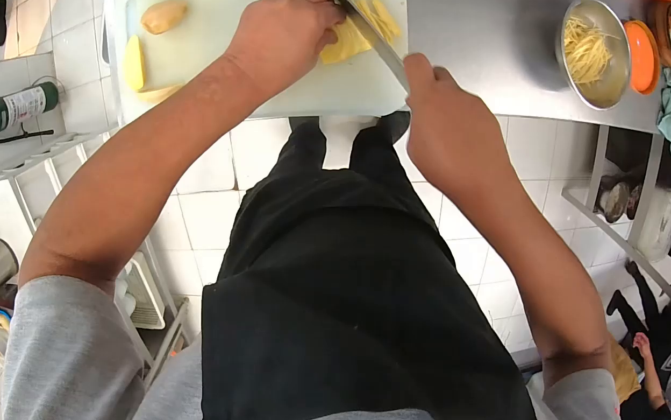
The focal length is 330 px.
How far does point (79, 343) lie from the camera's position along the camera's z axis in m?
0.153

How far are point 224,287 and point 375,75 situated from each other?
0.309 meters

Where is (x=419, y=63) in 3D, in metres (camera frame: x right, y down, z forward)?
(0.080, -0.134, 0.277)

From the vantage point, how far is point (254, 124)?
1.255m

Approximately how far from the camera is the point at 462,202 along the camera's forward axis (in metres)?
0.262

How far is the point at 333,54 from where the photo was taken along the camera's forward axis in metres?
0.364

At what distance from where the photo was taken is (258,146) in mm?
1268

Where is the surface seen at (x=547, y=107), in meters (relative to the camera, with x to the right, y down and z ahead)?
(0.344, -0.160, 0.433)

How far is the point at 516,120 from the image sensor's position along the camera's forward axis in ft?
4.115

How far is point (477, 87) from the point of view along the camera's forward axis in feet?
1.359

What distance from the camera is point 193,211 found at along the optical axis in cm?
141.5

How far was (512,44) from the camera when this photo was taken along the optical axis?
40.9 cm

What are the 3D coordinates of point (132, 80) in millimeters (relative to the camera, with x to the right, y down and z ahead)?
(-264, -172, 351)

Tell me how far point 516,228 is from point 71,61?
5.865 ft
